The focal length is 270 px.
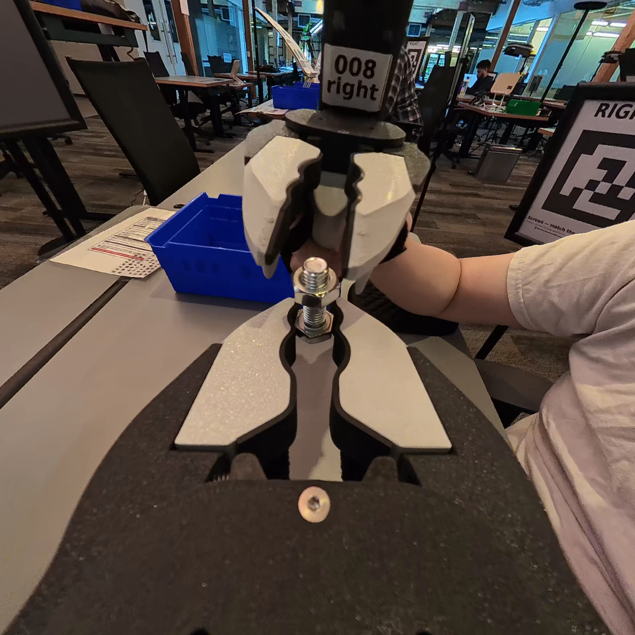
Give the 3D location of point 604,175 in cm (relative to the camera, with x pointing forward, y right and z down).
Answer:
(50.5, 54.3, -26.9)

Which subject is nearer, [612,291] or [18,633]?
[18,633]

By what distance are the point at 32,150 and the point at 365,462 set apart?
1.02 m

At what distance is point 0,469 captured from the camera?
0.25 metres

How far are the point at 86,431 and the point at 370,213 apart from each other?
36.3 centimetres

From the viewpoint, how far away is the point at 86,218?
7.029ft

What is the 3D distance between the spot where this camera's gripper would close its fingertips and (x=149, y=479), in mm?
104

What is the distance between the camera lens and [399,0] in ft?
0.42

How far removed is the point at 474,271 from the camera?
0.35 meters

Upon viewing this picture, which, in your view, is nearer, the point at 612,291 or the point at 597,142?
the point at 612,291

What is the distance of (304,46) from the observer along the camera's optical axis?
463.9 cm

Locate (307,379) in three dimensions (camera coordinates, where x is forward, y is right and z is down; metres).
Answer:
(0.353, -0.013, 0.082)

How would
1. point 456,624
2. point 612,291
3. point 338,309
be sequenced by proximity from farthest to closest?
point 612,291
point 338,309
point 456,624

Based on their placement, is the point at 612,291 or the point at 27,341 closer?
the point at 612,291

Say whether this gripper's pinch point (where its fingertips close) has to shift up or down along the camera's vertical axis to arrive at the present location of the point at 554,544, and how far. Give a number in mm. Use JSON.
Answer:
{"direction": "down", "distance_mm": 49}

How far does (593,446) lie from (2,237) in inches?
119.42

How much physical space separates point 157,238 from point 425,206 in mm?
2862

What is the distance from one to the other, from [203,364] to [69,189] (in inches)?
108.44

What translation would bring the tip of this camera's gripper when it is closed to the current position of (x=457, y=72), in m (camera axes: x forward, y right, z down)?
(1.179, 0.695, -1.207)

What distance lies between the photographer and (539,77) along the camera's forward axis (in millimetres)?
4506

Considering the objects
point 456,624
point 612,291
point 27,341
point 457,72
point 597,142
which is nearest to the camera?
point 456,624

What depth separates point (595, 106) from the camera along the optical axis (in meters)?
0.49

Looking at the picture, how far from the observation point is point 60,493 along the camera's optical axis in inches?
9.60

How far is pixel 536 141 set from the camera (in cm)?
439.5

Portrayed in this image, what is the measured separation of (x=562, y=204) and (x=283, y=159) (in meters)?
0.73

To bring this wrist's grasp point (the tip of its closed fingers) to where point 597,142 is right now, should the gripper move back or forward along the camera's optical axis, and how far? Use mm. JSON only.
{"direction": "forward", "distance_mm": 355}

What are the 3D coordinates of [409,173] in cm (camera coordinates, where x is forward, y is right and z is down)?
(12.4, 4.3, -6.7)
